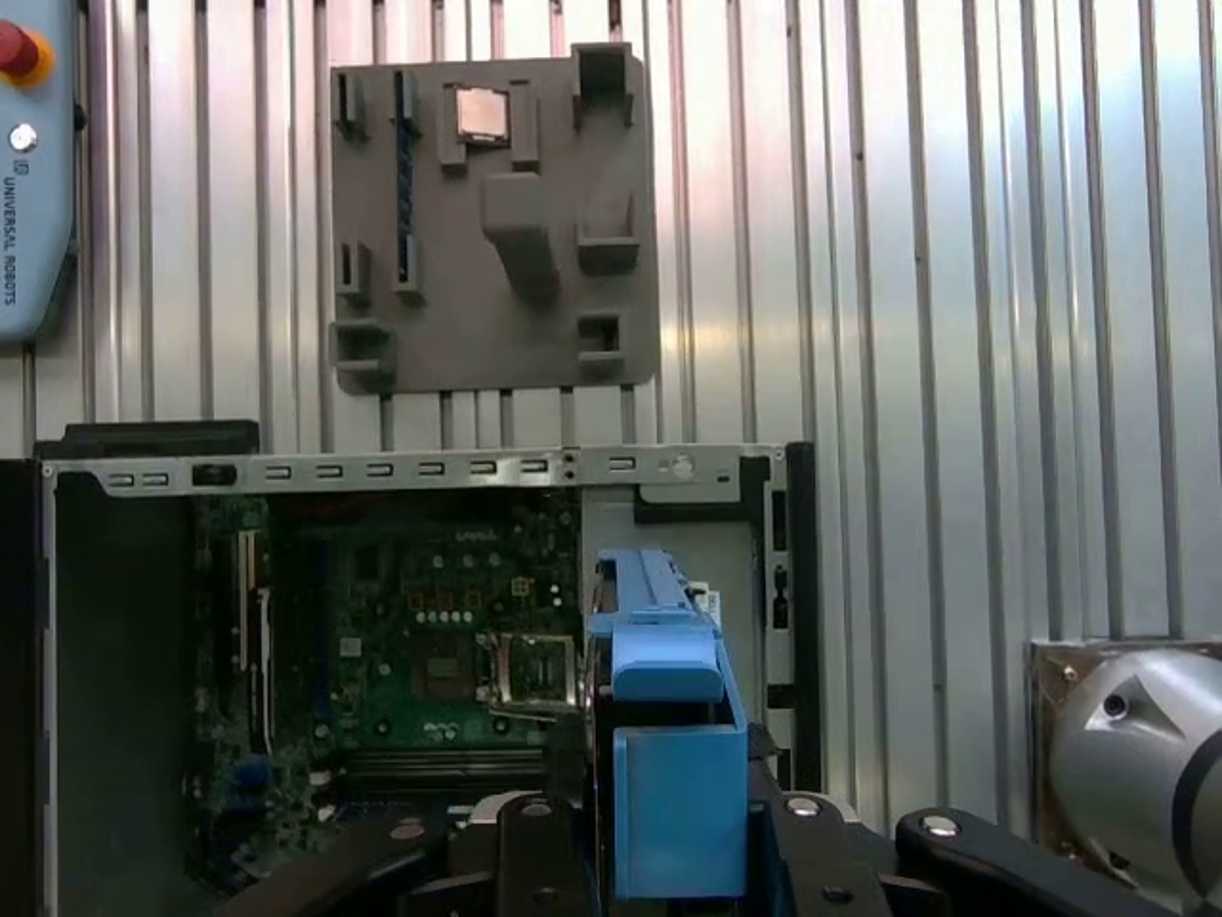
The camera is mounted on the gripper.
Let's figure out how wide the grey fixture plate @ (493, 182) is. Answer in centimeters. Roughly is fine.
~21 centimeters
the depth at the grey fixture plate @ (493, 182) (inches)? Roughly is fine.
~14 inches
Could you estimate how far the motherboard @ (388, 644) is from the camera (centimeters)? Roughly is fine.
~48 centimeters
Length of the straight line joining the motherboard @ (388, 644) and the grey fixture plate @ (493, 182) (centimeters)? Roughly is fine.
~29 centimeters
